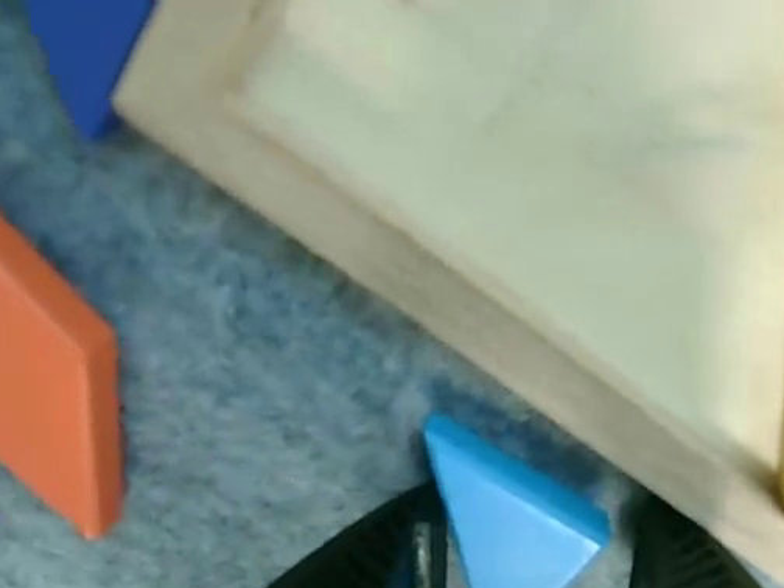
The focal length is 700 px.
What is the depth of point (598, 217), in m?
0.09
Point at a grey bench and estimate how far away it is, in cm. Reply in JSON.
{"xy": [255, 406], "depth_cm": 10.8}
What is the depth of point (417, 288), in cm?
9.0
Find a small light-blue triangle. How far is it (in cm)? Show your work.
Location: (511, 545)
Edge pixels: (455, 540), (589, 499)
Size in pixels = sqrt((589 - 455)^2 + (540 - 499)^2) = 140 px
Actual size ≈ 2.2 cm
Depth = focal length * actual size / size in pixels = 700 * 2.2 / 140 = 11.0 cm
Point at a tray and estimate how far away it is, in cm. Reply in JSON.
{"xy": [441, 296], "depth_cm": 9.1}
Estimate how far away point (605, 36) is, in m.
0.08
